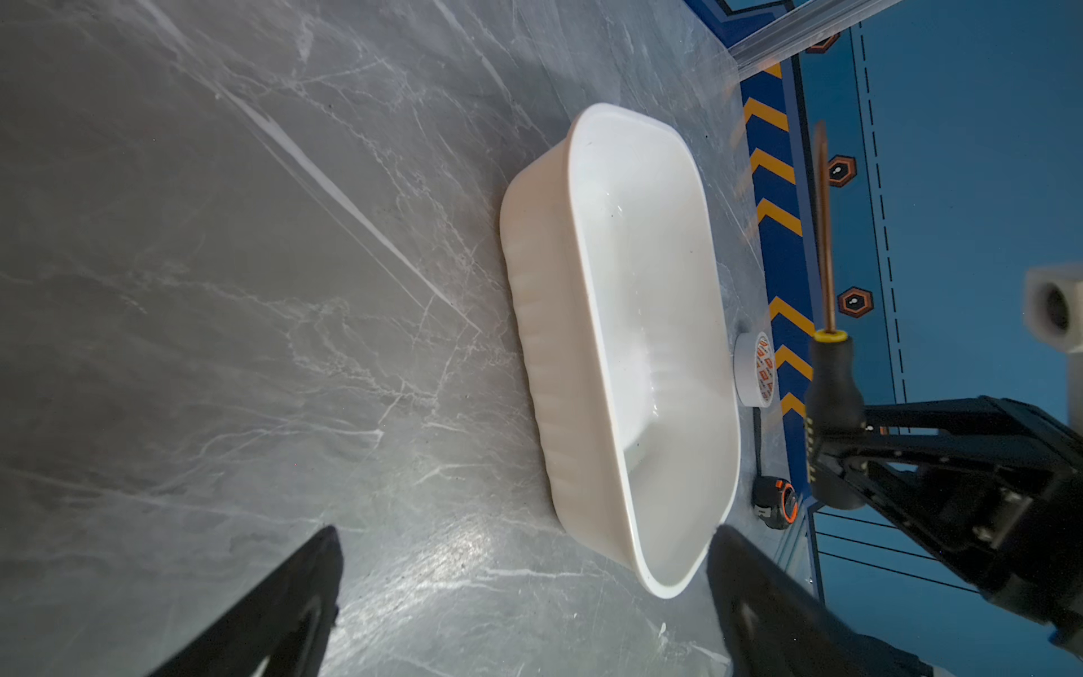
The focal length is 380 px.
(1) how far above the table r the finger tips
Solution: about 9.4 centimetres
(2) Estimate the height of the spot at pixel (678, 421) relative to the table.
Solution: about 1.9 centimetres
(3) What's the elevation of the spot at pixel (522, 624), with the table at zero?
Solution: about 0.0 centimetres
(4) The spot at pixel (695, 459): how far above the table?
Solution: about 3.4 centimetres
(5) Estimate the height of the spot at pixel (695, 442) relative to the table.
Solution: about 3.2 centimetres
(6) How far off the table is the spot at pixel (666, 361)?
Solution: about 1.6 centimetres
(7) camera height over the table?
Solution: about 16.6 centimetres
